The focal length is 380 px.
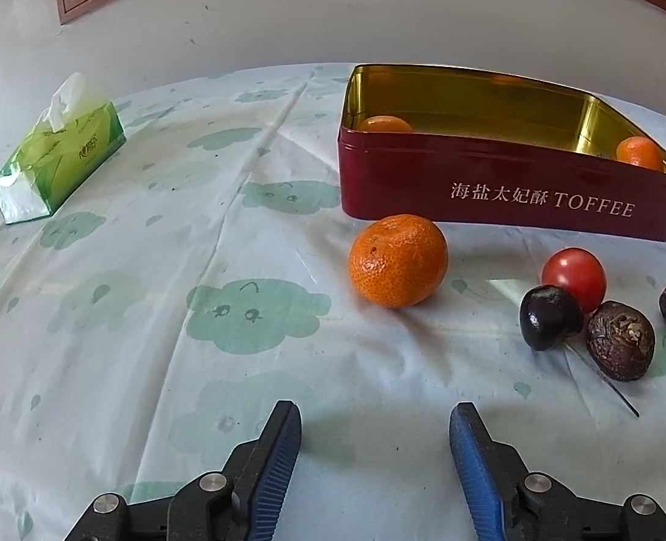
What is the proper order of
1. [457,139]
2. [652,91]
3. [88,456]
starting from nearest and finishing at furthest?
[88,456] < [457,139] < [652,91]

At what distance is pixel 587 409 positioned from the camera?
0.113 meters

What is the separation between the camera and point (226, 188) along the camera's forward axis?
24.5 cm

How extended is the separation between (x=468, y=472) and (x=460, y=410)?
0.022 meters

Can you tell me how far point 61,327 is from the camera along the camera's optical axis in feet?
0.549

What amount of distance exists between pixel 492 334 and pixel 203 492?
0.405 feet

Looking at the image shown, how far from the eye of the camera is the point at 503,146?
16.7 cm

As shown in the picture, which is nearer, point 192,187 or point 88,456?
point 88,456

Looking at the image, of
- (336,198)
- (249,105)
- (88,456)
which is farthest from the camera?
(249,105)

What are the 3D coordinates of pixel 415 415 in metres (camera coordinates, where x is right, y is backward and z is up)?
(0.028, -0.121, -0.051)

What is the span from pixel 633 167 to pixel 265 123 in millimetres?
301

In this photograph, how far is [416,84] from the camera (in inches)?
12.12

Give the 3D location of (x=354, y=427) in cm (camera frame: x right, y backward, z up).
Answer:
(0.7, -12.1, -5.4)

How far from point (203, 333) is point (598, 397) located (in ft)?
0.555

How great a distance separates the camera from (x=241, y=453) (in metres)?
0.090

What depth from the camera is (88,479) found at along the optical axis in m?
0.107

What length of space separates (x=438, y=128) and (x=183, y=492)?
313mm

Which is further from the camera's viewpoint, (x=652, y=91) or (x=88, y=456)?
(x=652, y=91)

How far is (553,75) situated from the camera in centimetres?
53.7

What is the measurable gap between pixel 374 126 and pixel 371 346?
0.494ft

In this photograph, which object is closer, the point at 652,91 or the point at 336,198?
the point at 336,198

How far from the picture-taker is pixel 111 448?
0.118 metres

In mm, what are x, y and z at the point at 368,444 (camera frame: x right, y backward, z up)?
(11, -115, -58)
